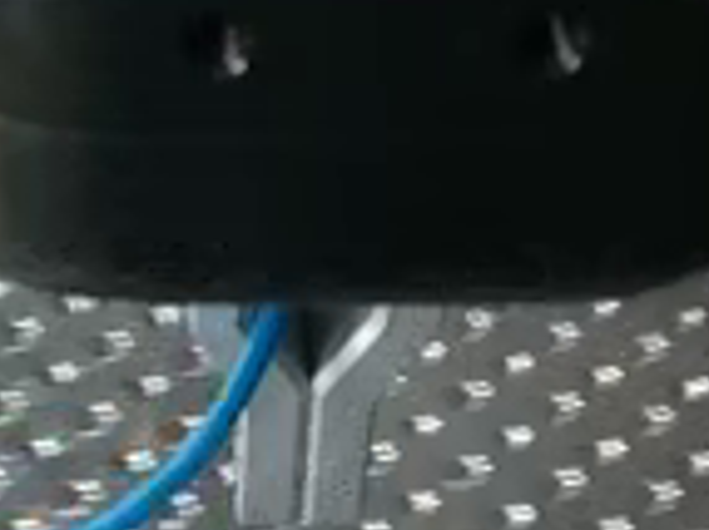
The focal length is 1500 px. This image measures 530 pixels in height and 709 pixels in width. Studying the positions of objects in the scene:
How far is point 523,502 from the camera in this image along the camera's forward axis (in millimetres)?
319

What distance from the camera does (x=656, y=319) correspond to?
0.358 meters

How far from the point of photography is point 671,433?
33.7 cm

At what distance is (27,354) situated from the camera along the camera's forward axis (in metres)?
0.322

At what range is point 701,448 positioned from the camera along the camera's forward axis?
33.6 centimetres

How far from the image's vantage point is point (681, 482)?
329 mm

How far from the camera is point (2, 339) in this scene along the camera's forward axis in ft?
1.066

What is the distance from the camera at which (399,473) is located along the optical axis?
0.319 m

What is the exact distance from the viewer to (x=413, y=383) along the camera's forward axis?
0.335 meters
